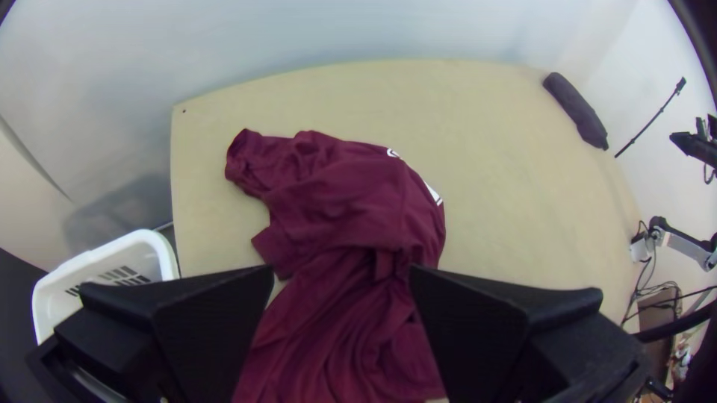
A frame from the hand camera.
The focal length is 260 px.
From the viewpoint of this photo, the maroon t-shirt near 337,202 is 26.9 cm away.
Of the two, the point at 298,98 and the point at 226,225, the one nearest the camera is the point at 226,225.
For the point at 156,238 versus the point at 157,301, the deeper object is the point at 156,238.
